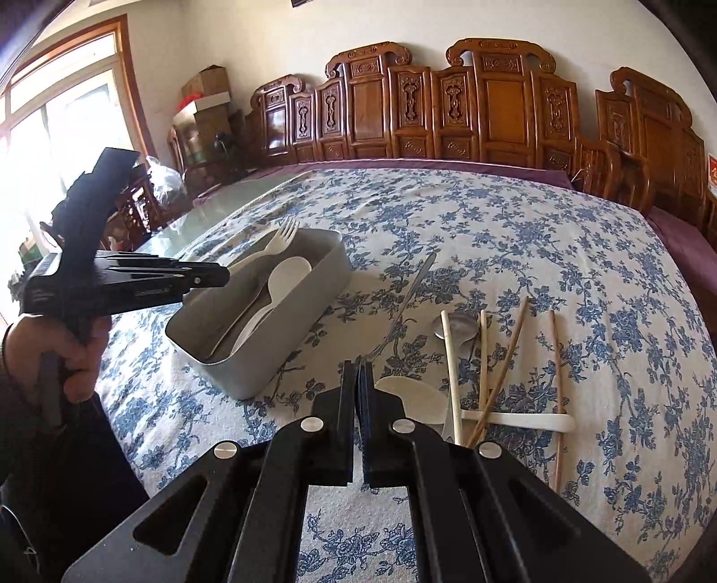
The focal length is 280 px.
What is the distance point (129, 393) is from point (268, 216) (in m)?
0.433

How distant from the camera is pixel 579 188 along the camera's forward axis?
71.3 cm

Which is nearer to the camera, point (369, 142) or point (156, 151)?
point (369, 142)

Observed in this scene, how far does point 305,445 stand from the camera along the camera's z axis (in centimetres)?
7.0

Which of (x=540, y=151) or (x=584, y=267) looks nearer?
(x=584, y=267)

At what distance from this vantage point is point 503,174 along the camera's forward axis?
87.6 centimetres

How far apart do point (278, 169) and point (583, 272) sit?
5.671 ft

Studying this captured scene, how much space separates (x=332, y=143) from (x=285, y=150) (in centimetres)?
39.5

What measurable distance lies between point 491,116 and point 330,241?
1.149 meters

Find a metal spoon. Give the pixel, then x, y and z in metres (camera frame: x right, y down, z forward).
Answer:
(462,330), at (0.097, 0.025, 0.242)

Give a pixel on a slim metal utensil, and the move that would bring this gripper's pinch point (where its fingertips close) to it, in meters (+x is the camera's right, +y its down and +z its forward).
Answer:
(408, 296), offset (0.053, -0.043, 0.156)

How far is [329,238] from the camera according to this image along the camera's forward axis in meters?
0.327

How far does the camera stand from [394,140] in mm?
1223

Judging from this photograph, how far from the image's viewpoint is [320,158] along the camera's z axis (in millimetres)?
1497

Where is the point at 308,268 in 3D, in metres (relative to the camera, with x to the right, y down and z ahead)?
(-0.057, -0.039, 0.315)

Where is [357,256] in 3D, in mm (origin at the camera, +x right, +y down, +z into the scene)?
(0, -62, 365)

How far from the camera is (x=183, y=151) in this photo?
4.921ft

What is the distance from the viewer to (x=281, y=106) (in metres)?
1.450

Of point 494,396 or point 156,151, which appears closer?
point 494,396

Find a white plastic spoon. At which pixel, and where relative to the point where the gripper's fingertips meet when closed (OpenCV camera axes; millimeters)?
(280, 278), offset (-92, -65, 190)
